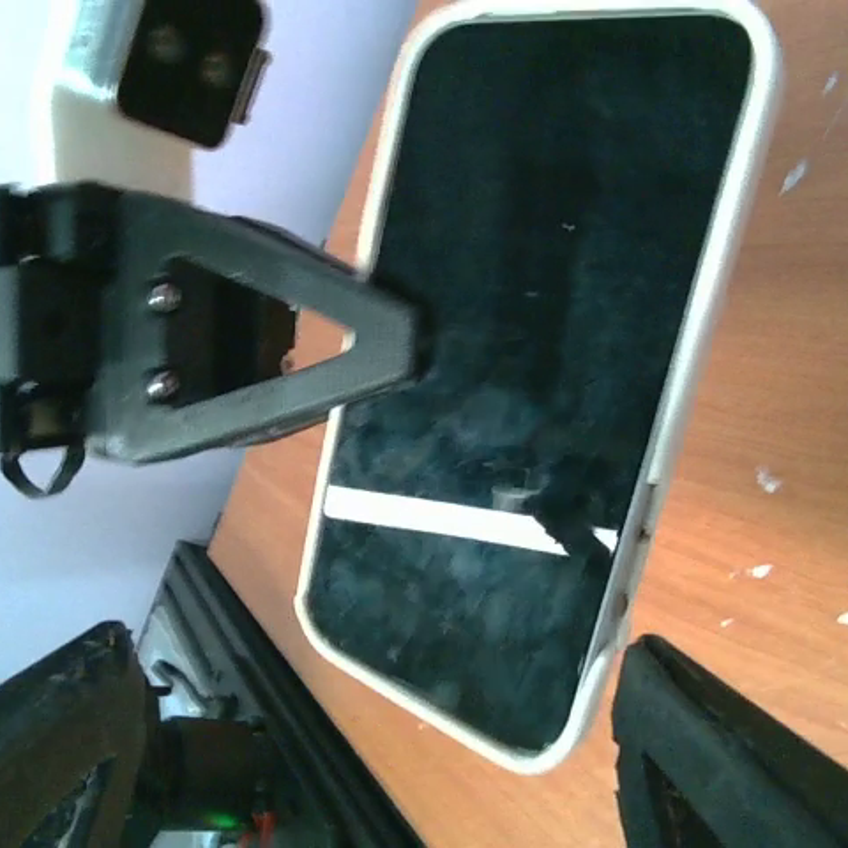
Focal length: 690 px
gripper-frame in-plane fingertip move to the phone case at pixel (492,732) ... Right: 2.3 centimeters; down: 5.2 centimeters.
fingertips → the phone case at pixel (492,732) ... 6.3 centimeters.
